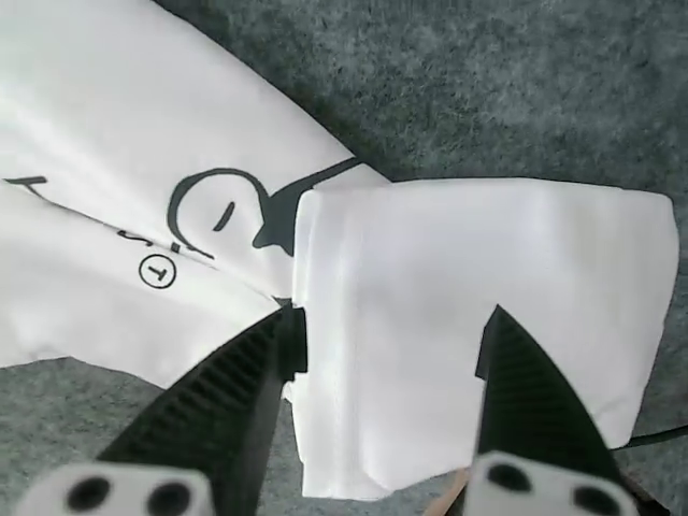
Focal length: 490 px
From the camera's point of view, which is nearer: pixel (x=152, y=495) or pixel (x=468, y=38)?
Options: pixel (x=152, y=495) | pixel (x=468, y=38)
pixel (x=152, y=495)
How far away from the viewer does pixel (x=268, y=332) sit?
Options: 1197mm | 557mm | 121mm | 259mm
121mm
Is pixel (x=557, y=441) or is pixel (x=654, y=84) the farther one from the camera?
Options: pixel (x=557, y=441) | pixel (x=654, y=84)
pixel (x=654, y=84)
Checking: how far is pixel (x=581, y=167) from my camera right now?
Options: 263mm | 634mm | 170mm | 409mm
170mm
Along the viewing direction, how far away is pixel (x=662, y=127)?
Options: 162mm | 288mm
162mm
